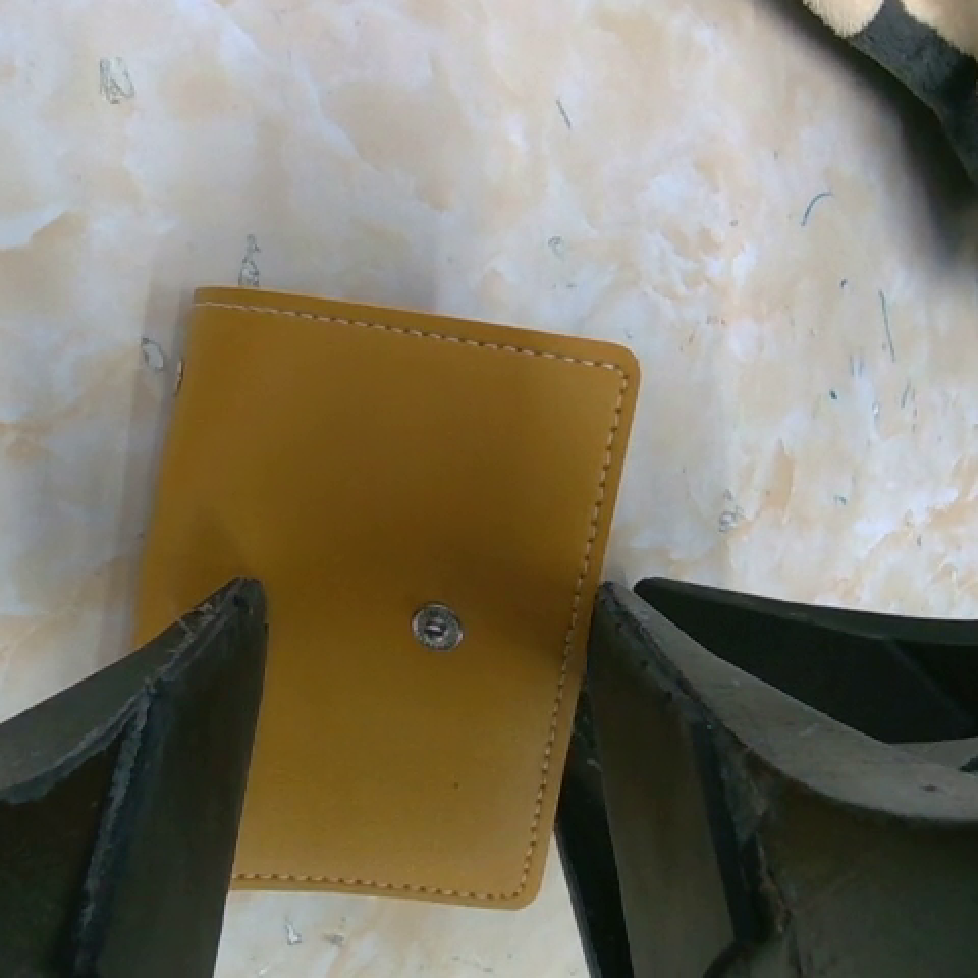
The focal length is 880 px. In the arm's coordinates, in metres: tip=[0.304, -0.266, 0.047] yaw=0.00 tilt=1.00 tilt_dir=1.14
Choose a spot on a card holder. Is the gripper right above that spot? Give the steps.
Card holder: at (390, 512)
Where the gripper would land: (410, 600)
Error right in the image ≈ -0.005 m
Error up in the image ≈ 0.015 m
Image right, in the arm's axes = (cos(yaw), sin(yaw)) = (cos(0.00), sin(0.00)) = (1.000, 0.000)
Image up, in the arm's axes = (-sin(yaw), cos(yaw)) = (0.000, 1.000)
Move = error right * image right + error up * image up = -0.005 * (1.000, 0.000) + 0.015 * (0.000, 1.000) = (-0.005, 0.015) m
New position = tip + move = (0.304, -0.266) + (-0.005, 0.015) = (0.299, -0.251) m
Distance to move = sqrt((-0.005)^2 + 0.015^2) = 0.016 m
Lined up (within 0.02 m)? 0.016 < 0.02, so yes
